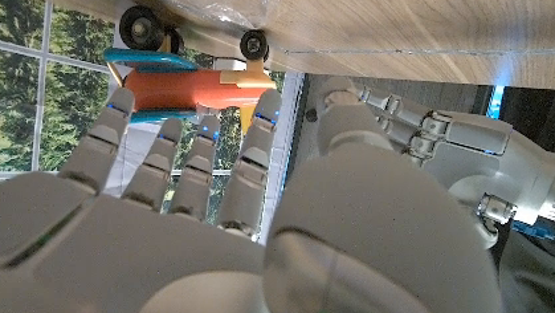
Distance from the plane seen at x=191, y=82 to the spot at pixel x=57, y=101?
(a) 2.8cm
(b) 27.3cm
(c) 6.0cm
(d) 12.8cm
(b) 27.3cm

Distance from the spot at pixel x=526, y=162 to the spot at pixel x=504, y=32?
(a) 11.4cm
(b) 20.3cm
(a) 11.4cm

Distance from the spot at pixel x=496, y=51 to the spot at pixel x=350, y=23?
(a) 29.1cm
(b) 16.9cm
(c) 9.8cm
(b) 16.9cm

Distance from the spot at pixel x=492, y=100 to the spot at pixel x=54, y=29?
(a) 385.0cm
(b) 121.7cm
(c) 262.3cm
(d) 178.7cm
(d) 178.7cm

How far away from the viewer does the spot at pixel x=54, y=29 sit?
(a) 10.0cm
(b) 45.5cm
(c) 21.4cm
(b) 45.5cm

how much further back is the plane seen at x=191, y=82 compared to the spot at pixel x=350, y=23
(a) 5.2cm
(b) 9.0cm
(b) 9.0cm

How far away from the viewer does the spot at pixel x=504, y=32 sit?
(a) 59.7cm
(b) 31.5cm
(b) 31.5cm

